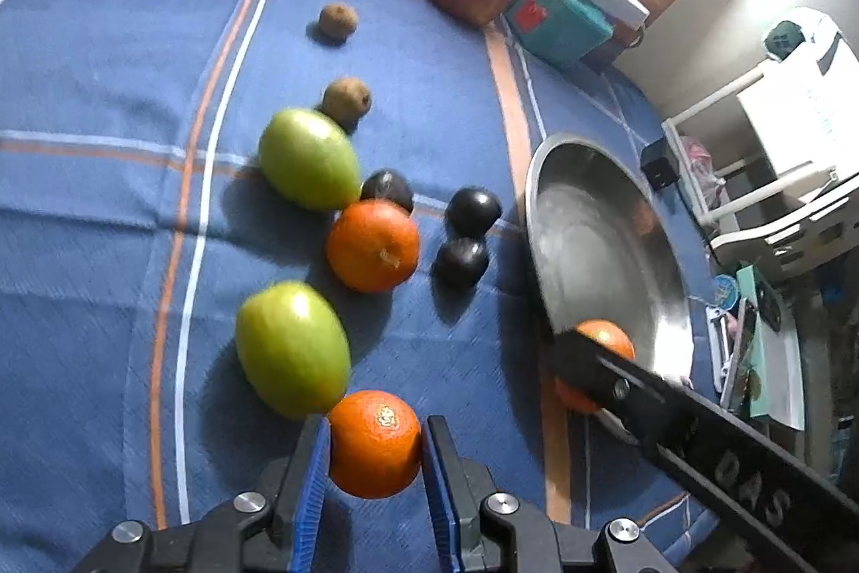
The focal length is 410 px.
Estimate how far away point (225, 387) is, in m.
0.15
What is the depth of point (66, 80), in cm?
14.1
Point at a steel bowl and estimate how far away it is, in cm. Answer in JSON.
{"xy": [604, 259], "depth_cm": 29.0}
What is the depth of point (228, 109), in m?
0.18
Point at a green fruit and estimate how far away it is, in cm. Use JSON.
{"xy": [291, 340], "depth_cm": 13.3}
